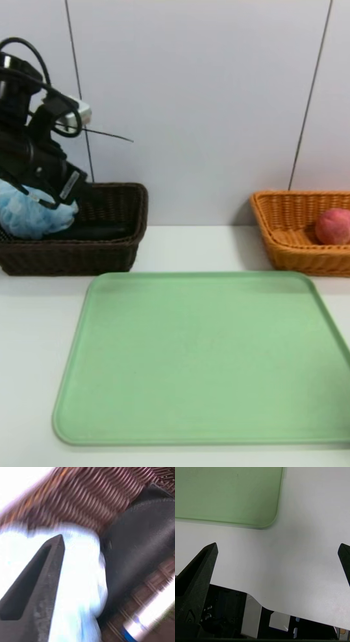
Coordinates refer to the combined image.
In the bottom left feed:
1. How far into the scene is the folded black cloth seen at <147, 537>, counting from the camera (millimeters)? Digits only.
242
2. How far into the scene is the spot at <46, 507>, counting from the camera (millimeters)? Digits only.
228
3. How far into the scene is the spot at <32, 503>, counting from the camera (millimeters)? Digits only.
213
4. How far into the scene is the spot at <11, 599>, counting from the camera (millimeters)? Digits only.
88
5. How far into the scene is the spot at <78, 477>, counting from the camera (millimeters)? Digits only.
220
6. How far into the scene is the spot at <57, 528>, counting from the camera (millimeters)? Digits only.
254
